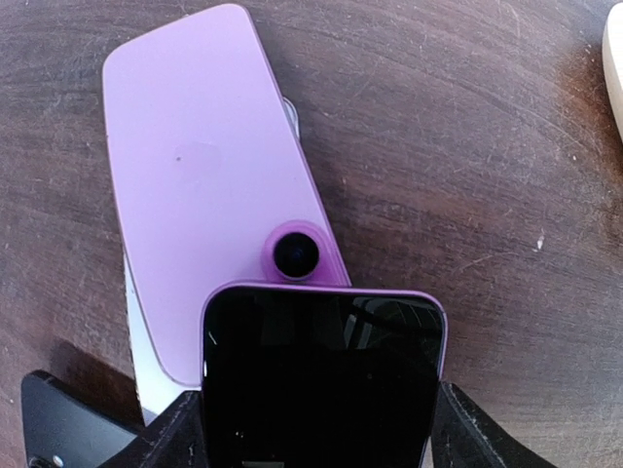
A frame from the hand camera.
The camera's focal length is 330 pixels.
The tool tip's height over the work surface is 2 cm.
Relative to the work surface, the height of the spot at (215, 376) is 3 cm.
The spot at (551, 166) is 0 cm above the work surface.
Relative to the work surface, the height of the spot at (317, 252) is 2 cm.
